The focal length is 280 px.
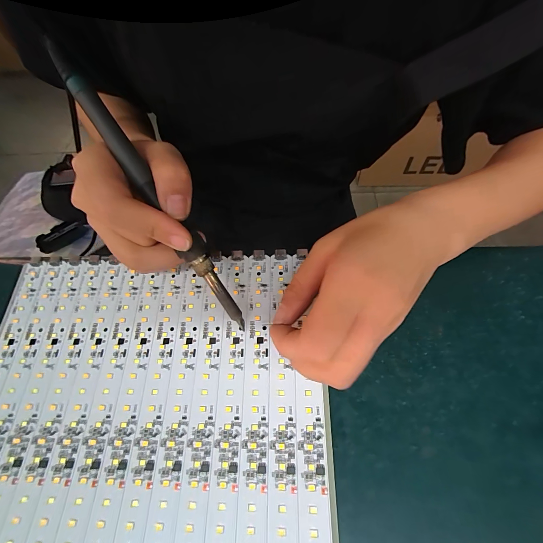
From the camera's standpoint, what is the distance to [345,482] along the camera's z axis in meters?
0.164

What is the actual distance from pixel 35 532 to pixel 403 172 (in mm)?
1382

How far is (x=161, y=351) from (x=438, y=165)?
132.6 centimetres

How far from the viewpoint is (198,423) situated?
0.594 feet

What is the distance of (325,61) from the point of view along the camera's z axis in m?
0.201

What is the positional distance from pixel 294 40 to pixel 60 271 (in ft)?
0.826

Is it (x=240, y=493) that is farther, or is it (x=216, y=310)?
(x=216, y=310)

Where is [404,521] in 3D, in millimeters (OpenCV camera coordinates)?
(73, 136, 155)

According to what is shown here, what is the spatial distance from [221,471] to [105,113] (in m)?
0.222

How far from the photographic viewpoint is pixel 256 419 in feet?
0.588

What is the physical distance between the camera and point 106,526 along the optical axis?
161 mm

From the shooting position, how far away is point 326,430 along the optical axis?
0.572ft

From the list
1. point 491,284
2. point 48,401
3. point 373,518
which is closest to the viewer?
point 373,518

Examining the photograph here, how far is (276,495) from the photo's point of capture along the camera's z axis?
162 mm

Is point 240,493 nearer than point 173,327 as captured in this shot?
Yes

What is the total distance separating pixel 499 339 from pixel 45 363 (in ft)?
1.055

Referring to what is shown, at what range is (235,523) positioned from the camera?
0.157m

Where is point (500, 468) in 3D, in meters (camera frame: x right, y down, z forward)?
(0.130, 0.112, 0.161)

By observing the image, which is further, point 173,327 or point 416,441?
point 173,327

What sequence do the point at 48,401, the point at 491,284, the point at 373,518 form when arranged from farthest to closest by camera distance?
the point at 491,284 → the point at 48,401 → the point at 373,518

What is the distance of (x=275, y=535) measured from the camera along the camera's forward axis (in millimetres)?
154

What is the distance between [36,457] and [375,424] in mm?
216

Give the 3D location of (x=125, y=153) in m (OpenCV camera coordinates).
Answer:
(-0.087, -0.070, 0.170)
